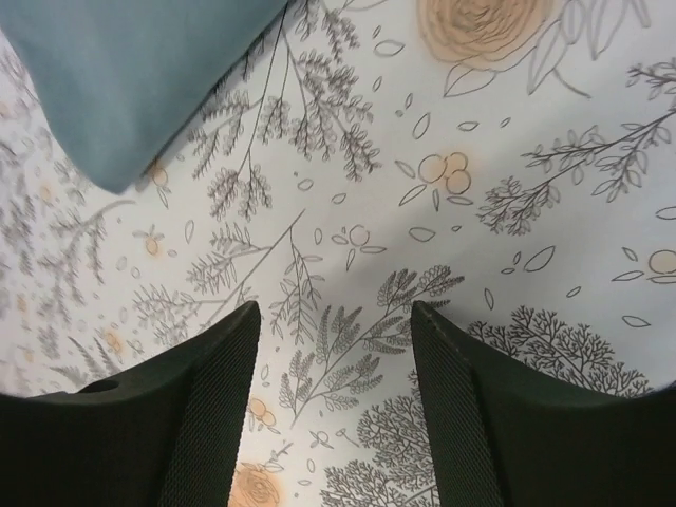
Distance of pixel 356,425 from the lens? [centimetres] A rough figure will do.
18 centimetres.
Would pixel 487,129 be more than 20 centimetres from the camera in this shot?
Nope.
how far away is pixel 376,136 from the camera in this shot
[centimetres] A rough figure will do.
14 centimetres.
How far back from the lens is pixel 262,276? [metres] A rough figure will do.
0.18 metres.
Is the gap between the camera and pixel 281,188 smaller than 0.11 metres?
Nope.
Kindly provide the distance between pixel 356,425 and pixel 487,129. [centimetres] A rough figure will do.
13 centimetres.
